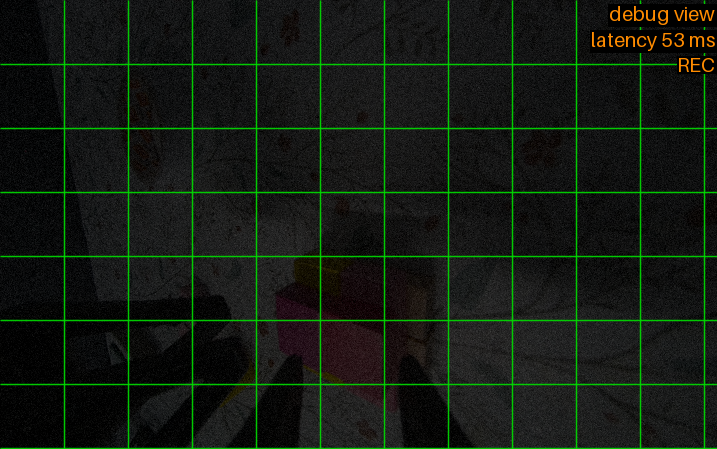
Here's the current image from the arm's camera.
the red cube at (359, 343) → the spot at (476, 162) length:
3.4 in
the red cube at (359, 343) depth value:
4.4 in
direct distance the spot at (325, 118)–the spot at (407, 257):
3.3 in
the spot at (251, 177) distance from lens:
7.7 in
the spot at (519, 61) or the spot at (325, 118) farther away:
The spot at (325, 118)
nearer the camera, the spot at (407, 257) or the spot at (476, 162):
The spot at (476, 162)
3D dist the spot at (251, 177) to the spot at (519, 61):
6.7 in
